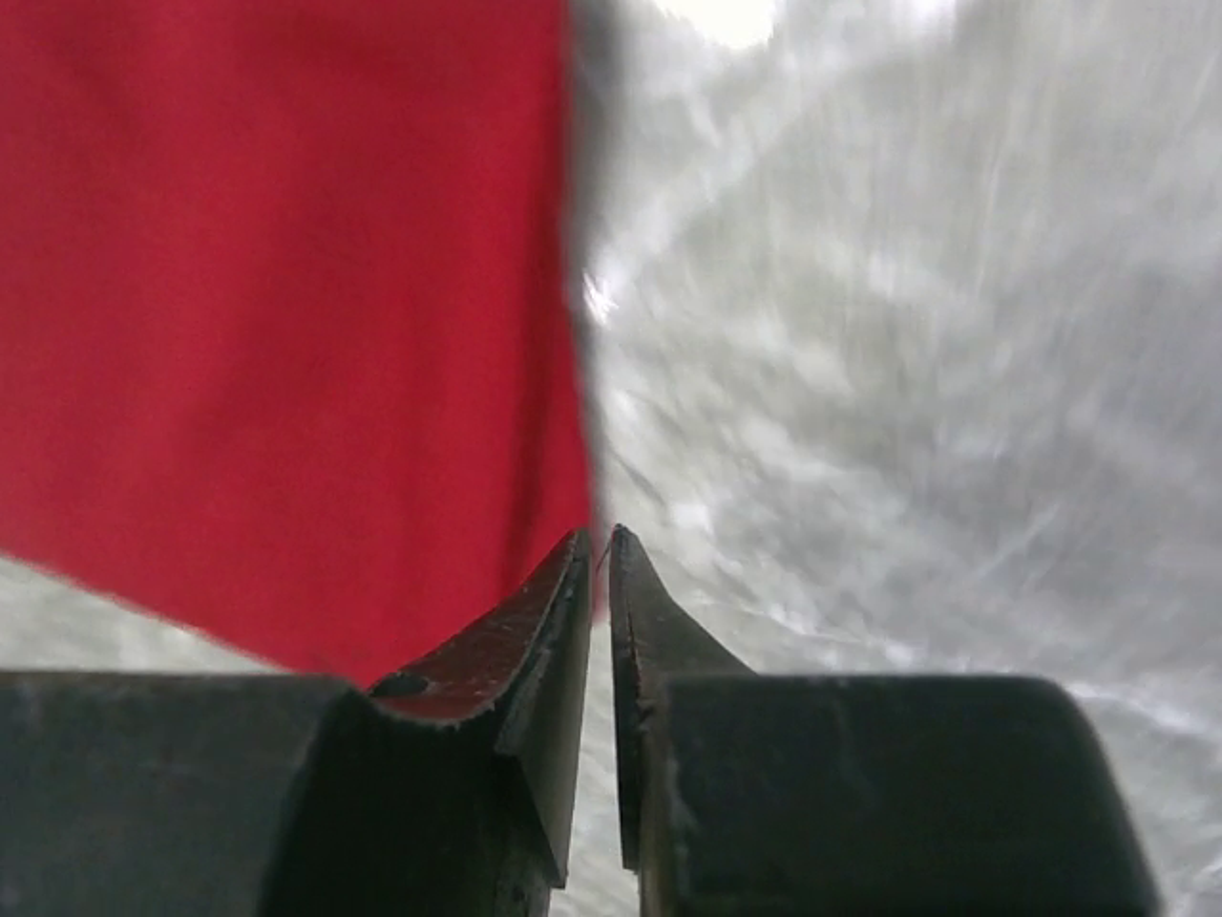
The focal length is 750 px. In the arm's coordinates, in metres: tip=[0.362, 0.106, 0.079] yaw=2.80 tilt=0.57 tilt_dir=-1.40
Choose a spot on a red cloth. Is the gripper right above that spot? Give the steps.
Red cloth: at (291, 425)
Where the gripper would land: (684, 430)
Offset right in the image ≈ -0.116 m
Offset up in the image ≈ -0.004 m
Image right, in the arm's axes = (cos(yaw), sin(yaw)) = (cos(2.80), sin(2.80)) = (-0.942, 0.335)
Image up, in the arm's axes = (-sin(yaw), cos(yaw)) = (-0.335, -0.942)
Move = offset right × image right + offset up × image up = -0.116 × (-0.942, 0.335) + (-0.004) × (-0.335, -0.942) = (0.111, -0.035) m
Target = tip + move = (0.362, 0.106) + (0.111, -0.035) = (0.473, 0.071) m
Distance to move = √(0.111² + (-0.035)²) = 0.116 m
Lined up (within 0.02 m)? 0.116 ≥ 0.02, so no
